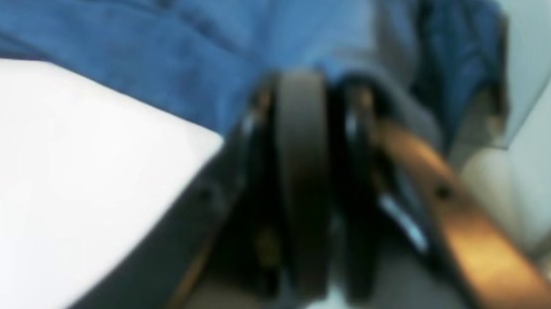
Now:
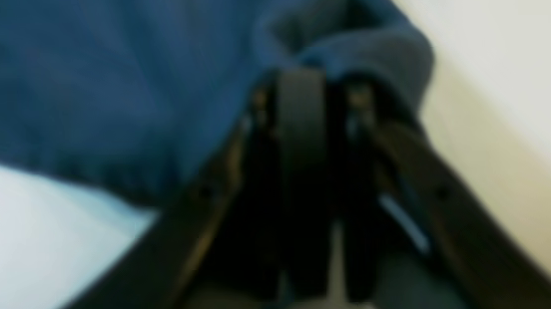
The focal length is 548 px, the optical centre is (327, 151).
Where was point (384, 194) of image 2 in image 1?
on the gripper
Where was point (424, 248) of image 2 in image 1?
on the gripper
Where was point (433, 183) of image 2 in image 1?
on the gripper
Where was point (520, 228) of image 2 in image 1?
out of view
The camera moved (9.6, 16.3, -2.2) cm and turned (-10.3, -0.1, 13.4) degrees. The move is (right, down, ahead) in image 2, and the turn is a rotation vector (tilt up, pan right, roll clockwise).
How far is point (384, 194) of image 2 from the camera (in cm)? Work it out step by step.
Match in image 1: it moves with the camera, so can't triangulate
Depth by eye ≈ 8.8 cm
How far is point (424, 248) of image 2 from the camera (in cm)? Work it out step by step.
Match in image 1: it moves with the camera, so can't triangulate
Depth by eye ≈ 7.6 cm
